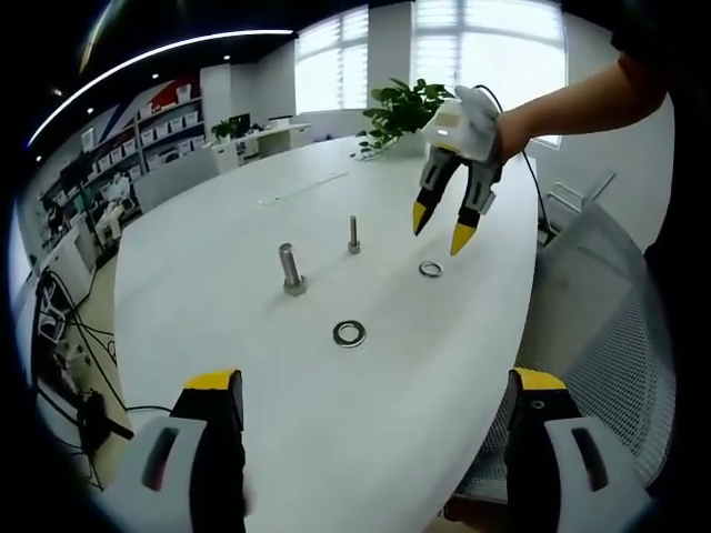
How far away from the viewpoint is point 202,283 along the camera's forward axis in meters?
0.307

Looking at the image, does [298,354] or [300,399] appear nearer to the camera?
[300,399]

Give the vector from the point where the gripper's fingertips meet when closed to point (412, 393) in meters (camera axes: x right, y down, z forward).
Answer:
(0.039, 0.056, 0.081)

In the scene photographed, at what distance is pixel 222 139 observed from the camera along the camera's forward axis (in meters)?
2.231

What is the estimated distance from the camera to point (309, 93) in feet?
9.833

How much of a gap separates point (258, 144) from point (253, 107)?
64.07 inches

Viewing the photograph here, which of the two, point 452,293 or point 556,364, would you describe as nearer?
point 556,364

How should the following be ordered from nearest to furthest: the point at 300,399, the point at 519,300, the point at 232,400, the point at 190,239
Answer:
the point at 232,400 < the point at 300,399 < the point at 519,300 < the point at 190,239

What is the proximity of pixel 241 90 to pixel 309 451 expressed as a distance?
5.319 metres

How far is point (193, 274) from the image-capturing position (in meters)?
0.323

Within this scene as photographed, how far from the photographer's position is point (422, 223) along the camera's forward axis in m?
0.318

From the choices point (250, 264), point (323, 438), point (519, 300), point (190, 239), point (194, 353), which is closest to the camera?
point (323, 438)

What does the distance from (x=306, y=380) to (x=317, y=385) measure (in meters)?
0.013

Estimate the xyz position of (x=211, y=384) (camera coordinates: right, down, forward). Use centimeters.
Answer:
(-7.1, 5.1, 8.0)

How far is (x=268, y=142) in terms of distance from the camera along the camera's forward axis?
2826 millimetres

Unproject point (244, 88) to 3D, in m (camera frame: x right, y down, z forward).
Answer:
(-2.436, -3.648, 3.104)

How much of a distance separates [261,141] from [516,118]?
3.613 meters

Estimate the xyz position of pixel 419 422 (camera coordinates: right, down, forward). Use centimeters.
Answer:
(4.6, 13.4, 17.4)

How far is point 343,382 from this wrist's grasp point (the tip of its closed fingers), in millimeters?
106

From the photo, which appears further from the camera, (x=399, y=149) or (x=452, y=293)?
(x=399, y=149)

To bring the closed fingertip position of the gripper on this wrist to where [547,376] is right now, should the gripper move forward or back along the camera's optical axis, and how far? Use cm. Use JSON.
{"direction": "back", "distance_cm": 3.5}

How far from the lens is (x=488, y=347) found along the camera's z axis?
9.16 inches

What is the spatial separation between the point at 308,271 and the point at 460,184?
22.29 inches

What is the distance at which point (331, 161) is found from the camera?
83.1cm

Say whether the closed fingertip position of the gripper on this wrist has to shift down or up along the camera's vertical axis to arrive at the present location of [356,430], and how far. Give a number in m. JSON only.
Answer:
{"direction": "down", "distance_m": 0.078}

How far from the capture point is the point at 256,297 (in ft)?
0.952

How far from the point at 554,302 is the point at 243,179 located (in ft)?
3.105
